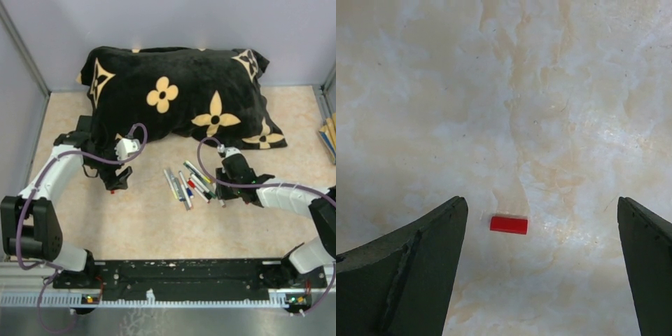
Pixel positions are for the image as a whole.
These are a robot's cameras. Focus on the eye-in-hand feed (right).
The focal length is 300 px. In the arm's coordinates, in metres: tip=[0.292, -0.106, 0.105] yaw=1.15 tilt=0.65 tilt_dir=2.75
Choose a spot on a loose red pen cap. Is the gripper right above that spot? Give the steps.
Loose red pen cap: pixel (509, 224)
Going straight down, the gripper lands at: (543, 165)
Offset right in the picture ≈ -0.028 m
Offset up in the picture ≈ -0.048 m
Picture right, in the arm's axes = (cos(yaw), sin(yaw)) = (cos(1.15), sin(1.15)) = (0.408, 0.913)
Picture up, in the arm's axes = (-sin(yaw), cos(yaw)) = (-0.913, 0.408)
Move = offset right * picture right + offset up * picture up = -0.028 * (0.408, 0.913) + (-0.048) * (-0.913, 0.408) = (0.032, -0.045) m
Goal = tip + move = (0.292, -0.106) + (0.032, -0.045) = (0.324, -0.151) m
Distance to move = sqrt(0.032^2 + (-0.045)^2) = 0.055 m
Lined up (within 0.02 m)? 0.055 >= 0.02, so no
